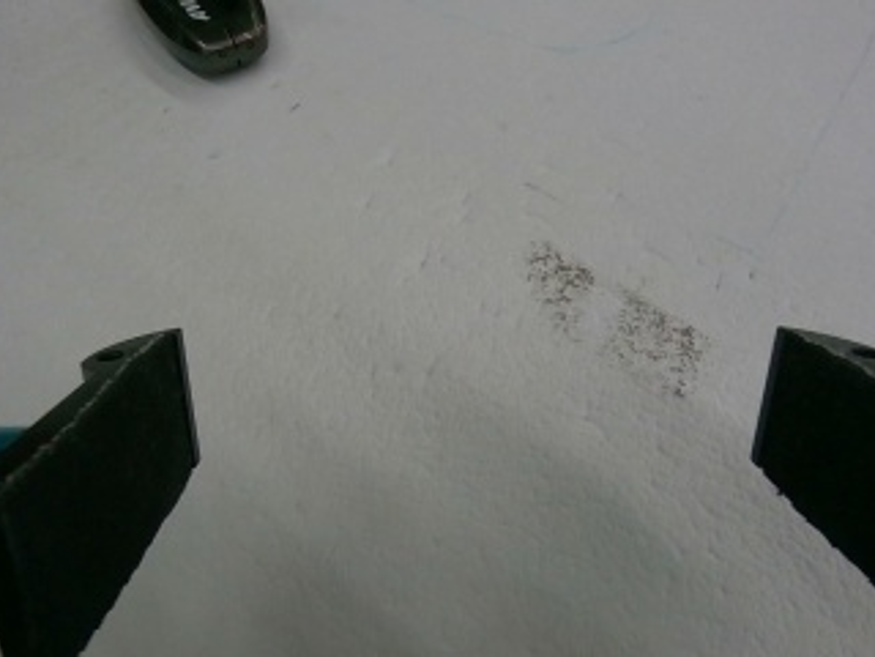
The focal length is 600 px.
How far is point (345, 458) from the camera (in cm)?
13.3
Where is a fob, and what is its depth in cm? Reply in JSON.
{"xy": [214, 31], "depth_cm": 20.0}
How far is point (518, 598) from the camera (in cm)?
11.6
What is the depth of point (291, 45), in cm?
22.0
